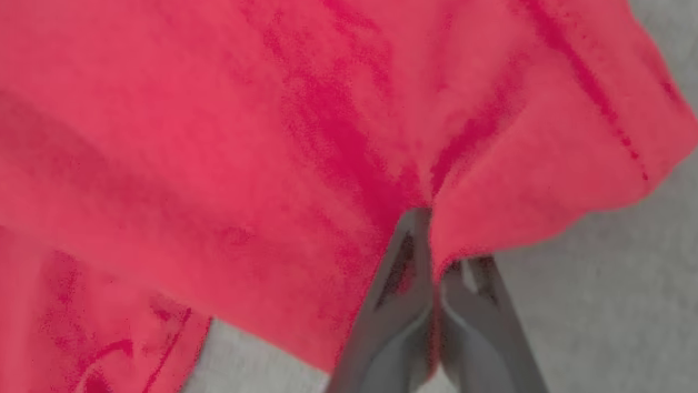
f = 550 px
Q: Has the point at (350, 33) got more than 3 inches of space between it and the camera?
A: yes
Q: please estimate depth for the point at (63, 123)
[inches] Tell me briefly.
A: Roughly 5.9 inches from the viewpoint.
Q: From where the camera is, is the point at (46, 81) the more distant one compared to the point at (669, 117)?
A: yes
